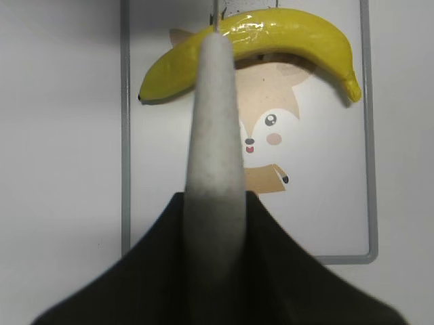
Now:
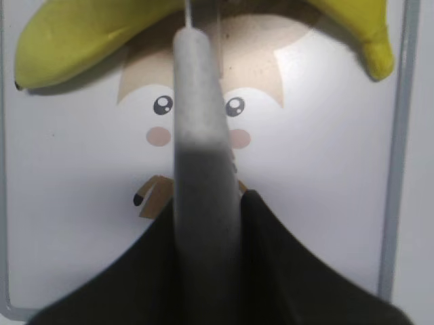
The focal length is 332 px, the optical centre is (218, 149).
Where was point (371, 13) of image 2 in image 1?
[345, 65]
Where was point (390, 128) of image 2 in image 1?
[362, 129]
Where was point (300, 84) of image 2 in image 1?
[308, 106]
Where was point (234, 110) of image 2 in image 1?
[270, 122]
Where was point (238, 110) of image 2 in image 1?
[272, 122]
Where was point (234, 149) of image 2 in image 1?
[271, 146]
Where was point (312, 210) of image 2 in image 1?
[321, 180]
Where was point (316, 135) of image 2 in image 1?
[319, 134]
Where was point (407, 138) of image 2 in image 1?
[373, 134]
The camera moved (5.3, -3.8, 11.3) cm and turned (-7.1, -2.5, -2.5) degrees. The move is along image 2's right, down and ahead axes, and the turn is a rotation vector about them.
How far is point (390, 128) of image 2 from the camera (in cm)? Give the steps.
Same point in image 1: (362, 129)
Lens distortion: small
With the camera's turn undone = (362, 129) rotated by (7.1, 2.5, 2.5) degrees = (383, 93)
Disparity in y = 93 - 128 = -35 px
Pixels from centre = 93 - 149 = -56 px
Depth = (focal length * move down - pixels from centre * move ahead) / disparity = (332 * (-3.8) - (-56) * 11.3) / (-35) = (-1261.6 - (-632.8)) / (-35) = -628.8 / (-35) = 18.0 cm
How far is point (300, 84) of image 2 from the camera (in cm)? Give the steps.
Same point in image 1: (308, 106)
Lens distortion: small
With the camera's turn undone = (308, 106) rotated by (7.1, 2.5, 2.5) degrees = (329, 67)
Disparity in x = 329 - 300 = 29 px
Pixels from centre = 329 - 218 = 111 px
Depth = (focal length * move right - pixels from centre * move ahead) / disparity = (332 * 5.3 - 111 * 11.3) / 29 = (1759.6 - 1254.3) / 29 = 505.3 / 29 = 17.4 cm
